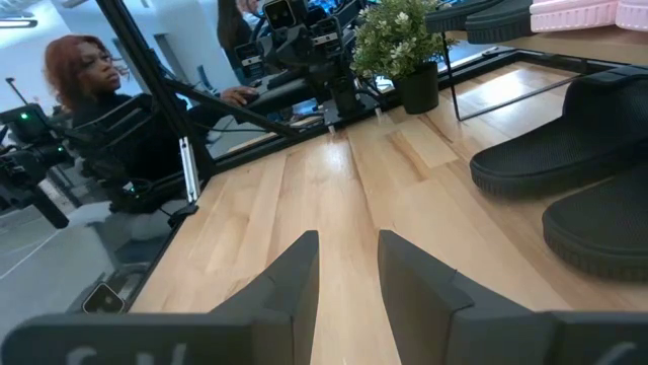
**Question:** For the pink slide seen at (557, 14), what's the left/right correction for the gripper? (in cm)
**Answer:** 15.7 centimeters right.

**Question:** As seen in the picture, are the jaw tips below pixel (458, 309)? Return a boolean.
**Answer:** False.

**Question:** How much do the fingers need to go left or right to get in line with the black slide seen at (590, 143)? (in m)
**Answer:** 0.249 meters right.

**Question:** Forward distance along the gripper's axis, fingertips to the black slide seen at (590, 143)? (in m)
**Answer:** 0.216 meters.

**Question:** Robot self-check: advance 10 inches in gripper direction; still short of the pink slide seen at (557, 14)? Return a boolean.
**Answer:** False

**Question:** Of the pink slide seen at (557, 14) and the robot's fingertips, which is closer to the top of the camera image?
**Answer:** The pink slide seen at (557, 14).

